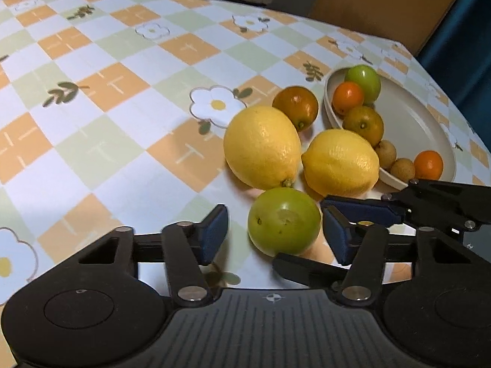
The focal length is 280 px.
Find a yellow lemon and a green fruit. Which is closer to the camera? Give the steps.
Yellow lemon: at (340, 161), depth: about 20.1 cm
Green fruit: at (284, 217), depth: about 15.7 cm
Comparison: 15.7 < 20.1
Answer: green fruit
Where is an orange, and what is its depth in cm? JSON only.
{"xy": [429, 161], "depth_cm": 26.6}
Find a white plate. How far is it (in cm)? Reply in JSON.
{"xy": [410, 126], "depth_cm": 34.6}
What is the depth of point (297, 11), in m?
1.121
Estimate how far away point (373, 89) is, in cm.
31.5
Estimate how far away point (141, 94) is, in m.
0.233
